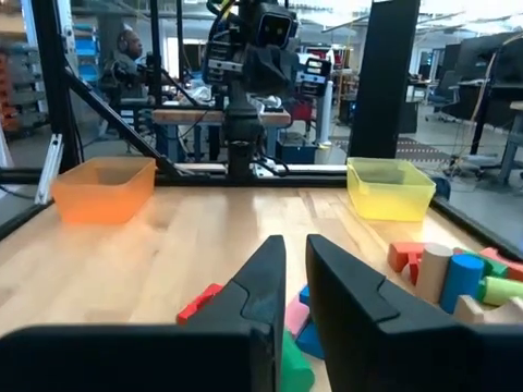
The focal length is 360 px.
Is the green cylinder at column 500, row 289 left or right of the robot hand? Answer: The answer is right.
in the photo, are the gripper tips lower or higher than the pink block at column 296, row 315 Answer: The gripper tips are higher in the photo.
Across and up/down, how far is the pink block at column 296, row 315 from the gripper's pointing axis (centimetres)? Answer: The gripper should go 3.0 centimetres right and 18.1 centimetres down.
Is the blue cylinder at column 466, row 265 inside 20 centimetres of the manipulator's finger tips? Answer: No
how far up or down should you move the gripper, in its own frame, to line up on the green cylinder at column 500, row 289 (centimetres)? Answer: The gripper should go 17.1 centimetres down.
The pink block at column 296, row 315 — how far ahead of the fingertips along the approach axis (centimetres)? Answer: I'd say 19.7 centimetres.
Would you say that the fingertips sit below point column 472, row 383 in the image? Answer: No.
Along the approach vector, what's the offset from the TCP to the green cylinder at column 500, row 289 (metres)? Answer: Looks like 0.225 metres.
